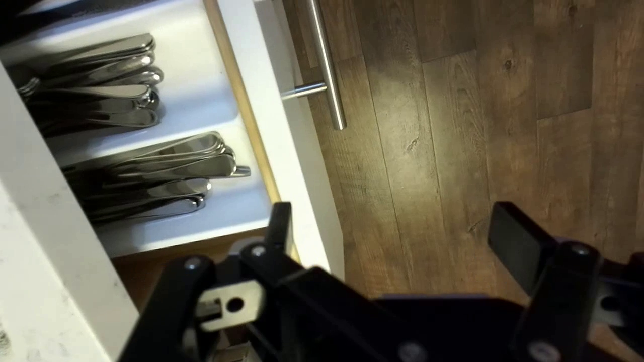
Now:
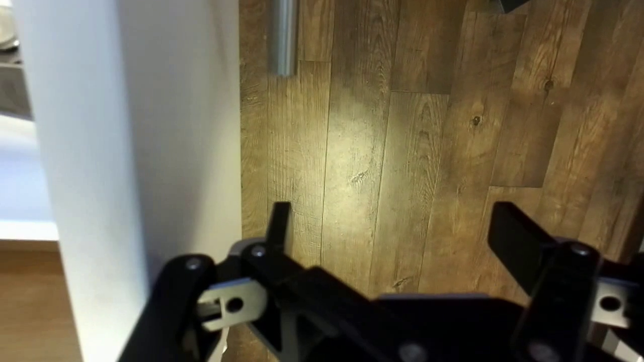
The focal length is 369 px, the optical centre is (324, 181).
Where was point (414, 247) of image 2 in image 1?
[479, 192]
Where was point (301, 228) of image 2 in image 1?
[373, 199]
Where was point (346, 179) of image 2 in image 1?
[402, 149]
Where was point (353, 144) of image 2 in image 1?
[400, 117]
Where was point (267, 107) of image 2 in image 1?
[320, 108]
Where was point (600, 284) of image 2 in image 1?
on the gripper
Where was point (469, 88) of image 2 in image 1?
[493, 37]
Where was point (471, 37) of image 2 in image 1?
out of view
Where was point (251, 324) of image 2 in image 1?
on the gripper
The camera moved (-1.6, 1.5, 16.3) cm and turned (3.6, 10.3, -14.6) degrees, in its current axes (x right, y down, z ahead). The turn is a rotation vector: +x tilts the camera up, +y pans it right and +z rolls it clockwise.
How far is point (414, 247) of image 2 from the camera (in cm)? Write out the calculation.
Same point in image 1: (479, 192)
Lens distortion: small
Corrected for the turn = (479, 192) rotated by (-3.6, -10.3, 14.6) degrees = (397, 243)
Shift in x = 397 - 414 = -17 px
Pixels from centre = 397 - 324 = 73 px
Depth = (focal length * move right - pixels from centre * move ahead) / shift = (369 * (-1.6) - 73 * 16.3) / (-17) = (-590.4 - 1189.9) / (-17) = -1780.3 / (-17) = 104.7 cm
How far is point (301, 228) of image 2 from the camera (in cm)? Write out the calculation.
Same point in image 1: (373, 199)
Lens distortion: small
Corrected for the turn = (373, 199) rotated by (-3.6, -10.3, 14.6) degrees = (298, 225)
Shift in x = 298 - 301 = -3 px, too small to triangulate
Depth by eye ≈ 102.2 cm
